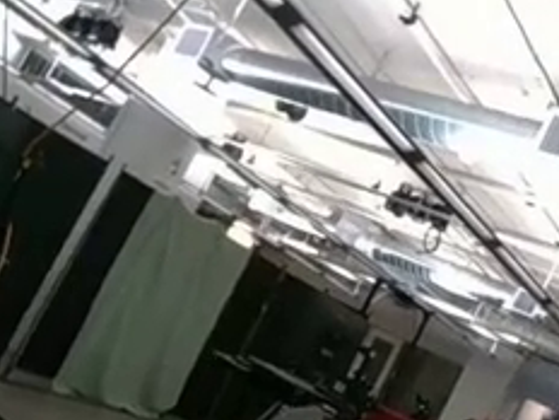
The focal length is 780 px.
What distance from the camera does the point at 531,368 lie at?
5.484 metres

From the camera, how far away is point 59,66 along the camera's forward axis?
5.592 metres

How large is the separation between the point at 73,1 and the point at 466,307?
11.275 feet

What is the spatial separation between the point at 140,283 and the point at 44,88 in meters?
1.413

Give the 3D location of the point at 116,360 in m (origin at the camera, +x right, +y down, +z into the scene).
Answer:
(-1.083, 1.034, 5.479)

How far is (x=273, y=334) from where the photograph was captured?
18.128 ft

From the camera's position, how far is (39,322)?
5.346 meters

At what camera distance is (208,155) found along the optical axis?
5962 mm

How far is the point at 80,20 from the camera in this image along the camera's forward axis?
5.627 m

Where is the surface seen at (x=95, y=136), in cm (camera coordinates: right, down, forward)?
(-122.0, -47.9, 571.7)

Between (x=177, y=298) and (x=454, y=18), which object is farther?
(x=177, y=298)

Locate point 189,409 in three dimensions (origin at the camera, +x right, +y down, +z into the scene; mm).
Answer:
(-628, 1414, 5596)

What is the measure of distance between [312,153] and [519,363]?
219.0 centimetres

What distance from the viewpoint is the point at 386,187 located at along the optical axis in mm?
5778

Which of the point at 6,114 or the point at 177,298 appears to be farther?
the point at 177,298

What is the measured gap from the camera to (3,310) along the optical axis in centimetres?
527.0

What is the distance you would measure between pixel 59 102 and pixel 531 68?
3.195 meters

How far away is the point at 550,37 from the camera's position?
3.619 meters

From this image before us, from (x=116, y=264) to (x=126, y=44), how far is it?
1.490 metres

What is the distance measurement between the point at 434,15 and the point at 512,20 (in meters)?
0.483
